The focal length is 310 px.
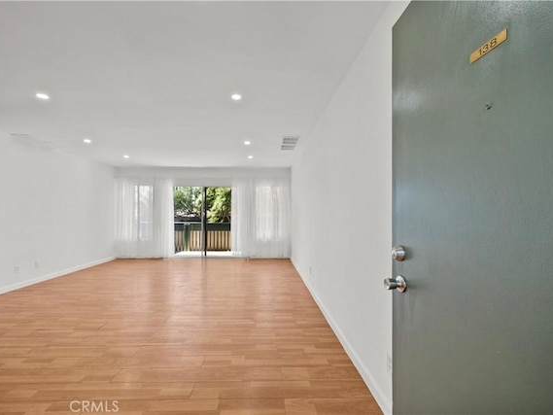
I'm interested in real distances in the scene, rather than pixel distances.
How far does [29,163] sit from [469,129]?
6.61 m

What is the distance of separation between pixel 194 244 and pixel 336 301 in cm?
692

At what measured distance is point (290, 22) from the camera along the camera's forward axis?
2079 millimetres

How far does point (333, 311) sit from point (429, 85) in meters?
2.69

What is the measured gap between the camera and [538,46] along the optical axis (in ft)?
2.08

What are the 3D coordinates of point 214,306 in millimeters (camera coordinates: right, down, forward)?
(-824, 1305, 4071)

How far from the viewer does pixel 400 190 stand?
1.22 meters

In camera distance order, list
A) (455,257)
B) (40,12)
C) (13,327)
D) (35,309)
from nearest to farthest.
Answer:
(455,257)
(40,12)
(13,327)
(35,309)

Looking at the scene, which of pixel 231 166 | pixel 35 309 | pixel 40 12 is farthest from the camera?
pixel 231 166

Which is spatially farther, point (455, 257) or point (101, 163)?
point (101, 163)

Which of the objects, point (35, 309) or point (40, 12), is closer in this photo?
point (40, 12)

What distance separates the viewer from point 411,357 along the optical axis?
3.64 feet

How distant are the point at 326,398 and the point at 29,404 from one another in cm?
195

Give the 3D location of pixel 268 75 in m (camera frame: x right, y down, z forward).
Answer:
(-0.07, -1.21, 2.85)

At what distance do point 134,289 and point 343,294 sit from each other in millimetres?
3682

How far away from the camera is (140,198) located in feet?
27.6

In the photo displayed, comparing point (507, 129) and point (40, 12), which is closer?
point (507, 129)

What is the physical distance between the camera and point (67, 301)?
14.1 feet

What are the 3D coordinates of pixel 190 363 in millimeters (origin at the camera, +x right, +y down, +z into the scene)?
(-712, 1283, 2531)

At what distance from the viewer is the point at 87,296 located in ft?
14.9

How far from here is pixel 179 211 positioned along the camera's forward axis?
9.11 meters

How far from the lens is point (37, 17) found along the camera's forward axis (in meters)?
2.00

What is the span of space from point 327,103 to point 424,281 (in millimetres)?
2915
